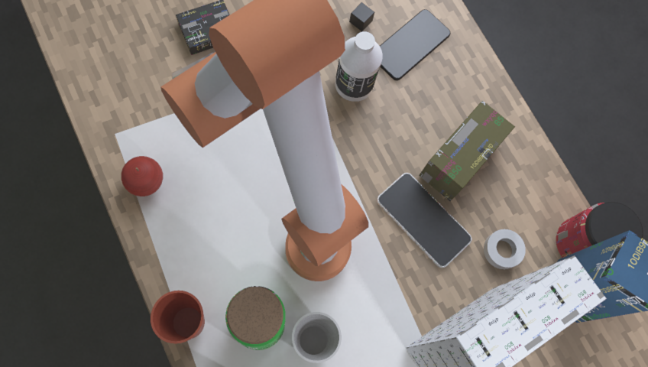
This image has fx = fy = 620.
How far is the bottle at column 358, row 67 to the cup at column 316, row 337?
My estimate is 41.3 cm.
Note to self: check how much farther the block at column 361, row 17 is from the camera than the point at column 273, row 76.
Estimated 58.0 cm.
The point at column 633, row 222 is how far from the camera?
The camera is 89.5 cm from the point at column 633, row 222.
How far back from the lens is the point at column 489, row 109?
Approximately 97.4 cm.
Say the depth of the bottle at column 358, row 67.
94.3 cm.
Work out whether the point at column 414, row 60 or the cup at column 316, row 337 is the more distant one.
The farther one is the point at column 414, row 60.
